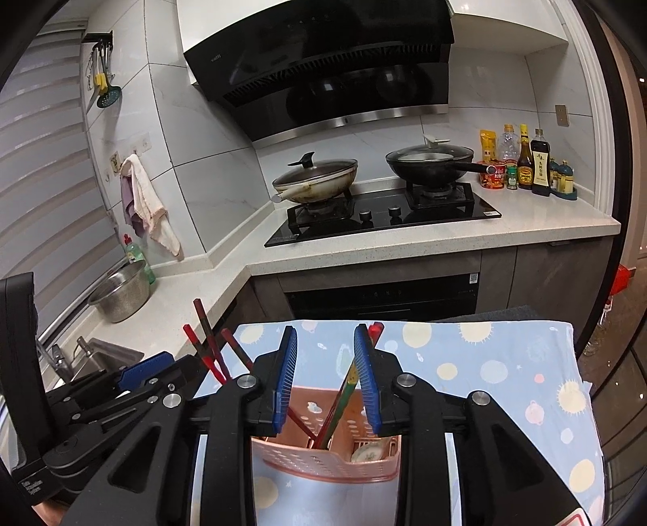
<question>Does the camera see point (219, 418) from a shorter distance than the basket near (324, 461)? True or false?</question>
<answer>True.</answer>
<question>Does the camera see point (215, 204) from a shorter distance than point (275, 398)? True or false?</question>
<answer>False.</answer>
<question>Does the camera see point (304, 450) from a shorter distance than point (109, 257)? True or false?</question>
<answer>True.</answer>
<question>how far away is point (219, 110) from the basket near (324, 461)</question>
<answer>Close to 112.8 cm.</answer>
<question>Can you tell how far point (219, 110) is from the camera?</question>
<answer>Looks like 80.5 cm.</answer>
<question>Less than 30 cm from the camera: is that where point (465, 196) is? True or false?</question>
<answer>False.</answer>
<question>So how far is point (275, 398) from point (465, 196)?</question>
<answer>Just about 86.7 cm.</answer>
